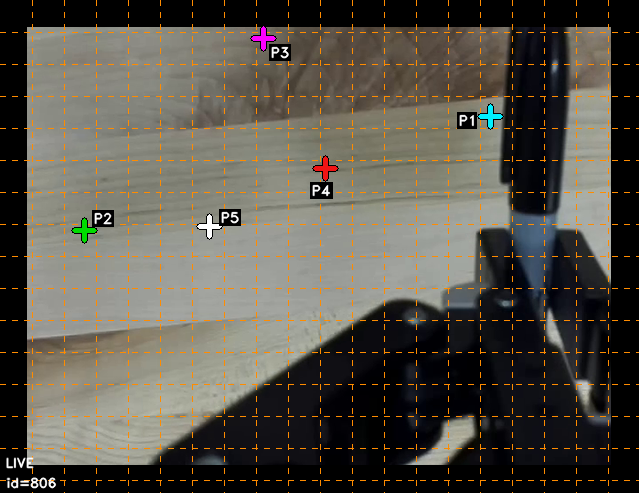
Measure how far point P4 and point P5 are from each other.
about 0.056 m
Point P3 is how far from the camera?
about 0.269 m
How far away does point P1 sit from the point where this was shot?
about 0.263 m
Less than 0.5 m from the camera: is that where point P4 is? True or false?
true
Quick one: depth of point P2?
about 0.299 m
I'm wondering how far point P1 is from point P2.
about 0.181 m
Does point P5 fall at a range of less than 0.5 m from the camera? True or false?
true
